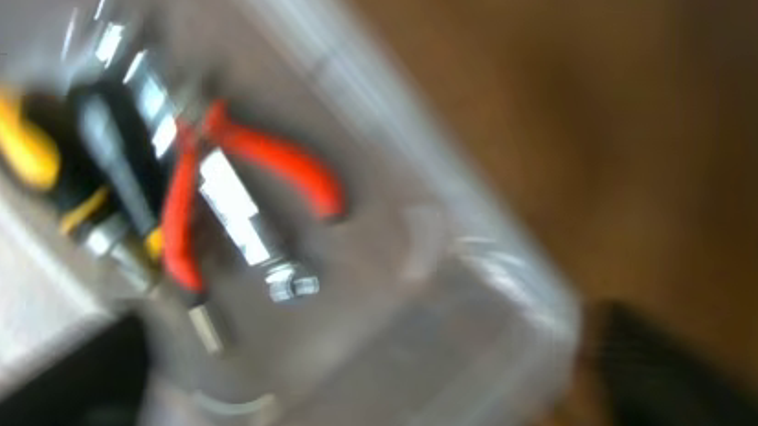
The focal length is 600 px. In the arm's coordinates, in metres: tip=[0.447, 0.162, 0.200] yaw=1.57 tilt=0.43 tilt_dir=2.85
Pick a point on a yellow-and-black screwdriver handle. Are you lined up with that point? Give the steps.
Yellow-and-black screwdriver handle: pixel (24, 125)
Going straight down, the gripper lands at: (321, 192)
Error right in the image: about -0.132 m
Error up in the image: about 0.033 m
Image right, in the arm's axes = (cos(yaw), sin(yaw)) = (cos(1.57), sin(1.57)) = (0.001, 1.000)
Image up, in the arm's axes = (-sin(yaw), cos(yaw)) = (-1.000, 0.001)
Move = error right * image right + error up * image up = -0.132 * (0.001, 1.000) + 0.033 * (-1.000, 0.001) = (-0.033, -0.132) m
Target = tip + move = (0.447, 0.162) + (-0.033, -0.132) = (0.414, 0.030) m
Length of the move = sqrt((-0.033)^2 + (-0.132)^2) = 0.136 m
Lined up (within 0.02 m)? 0.136 >= 0.02, so no
